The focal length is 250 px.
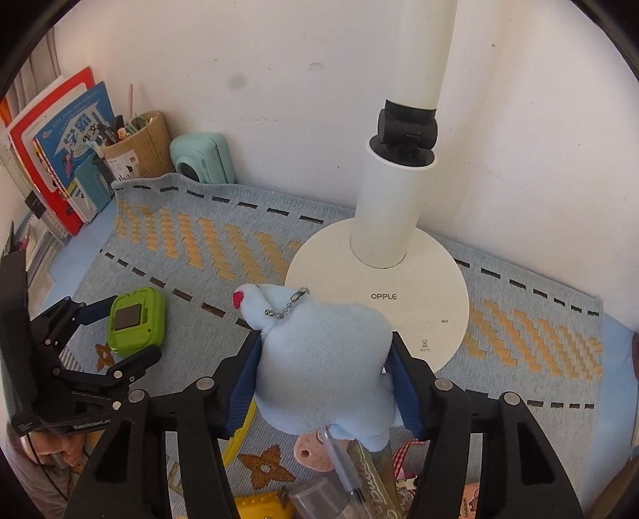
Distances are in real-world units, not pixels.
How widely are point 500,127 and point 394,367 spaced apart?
0.611ft

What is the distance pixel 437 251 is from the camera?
0.696ft

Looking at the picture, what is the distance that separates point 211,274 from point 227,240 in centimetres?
4.2

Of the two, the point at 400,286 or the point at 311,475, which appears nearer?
the point at 311,475

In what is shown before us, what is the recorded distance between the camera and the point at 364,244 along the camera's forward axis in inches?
7.56

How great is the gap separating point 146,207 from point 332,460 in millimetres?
350

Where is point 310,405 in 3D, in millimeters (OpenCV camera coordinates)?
(-6, 52, 86)

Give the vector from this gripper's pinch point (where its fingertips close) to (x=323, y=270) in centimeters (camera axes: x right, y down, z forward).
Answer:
(-0.2, -3.8, 7.4)

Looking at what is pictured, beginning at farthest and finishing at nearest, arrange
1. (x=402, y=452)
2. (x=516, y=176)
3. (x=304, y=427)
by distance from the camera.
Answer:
(x=516, y=176)
(x=402, y=452)
(x=304, y=427)

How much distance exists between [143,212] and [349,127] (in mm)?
284

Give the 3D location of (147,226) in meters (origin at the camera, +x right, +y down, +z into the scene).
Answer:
(-0.236, -0.063, 0.261)

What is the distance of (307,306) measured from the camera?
0.359 ft

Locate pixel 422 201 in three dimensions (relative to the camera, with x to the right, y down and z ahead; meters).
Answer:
(0.064, -0.047, 0.148)

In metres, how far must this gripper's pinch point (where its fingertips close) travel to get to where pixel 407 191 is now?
0.10

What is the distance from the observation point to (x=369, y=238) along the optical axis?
18.1cm

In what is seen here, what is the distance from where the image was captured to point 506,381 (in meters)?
0.16

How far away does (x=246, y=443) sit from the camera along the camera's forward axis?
14.5 cm

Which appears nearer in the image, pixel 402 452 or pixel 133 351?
pixel 402 452

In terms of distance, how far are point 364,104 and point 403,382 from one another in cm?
19.4

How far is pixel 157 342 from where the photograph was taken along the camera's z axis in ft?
0.55

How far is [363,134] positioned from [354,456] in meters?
0.24

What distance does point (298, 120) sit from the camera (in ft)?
0.64

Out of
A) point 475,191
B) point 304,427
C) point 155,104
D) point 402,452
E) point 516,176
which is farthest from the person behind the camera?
point 155,104

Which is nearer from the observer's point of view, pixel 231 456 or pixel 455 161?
pixel 231 456

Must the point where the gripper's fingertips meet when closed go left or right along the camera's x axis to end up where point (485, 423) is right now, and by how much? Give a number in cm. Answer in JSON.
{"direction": "right", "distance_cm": 5.2}

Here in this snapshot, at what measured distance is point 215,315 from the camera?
7.88 inches

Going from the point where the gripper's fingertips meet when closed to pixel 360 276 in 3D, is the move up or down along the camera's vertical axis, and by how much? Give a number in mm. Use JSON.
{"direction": "up", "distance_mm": 34}
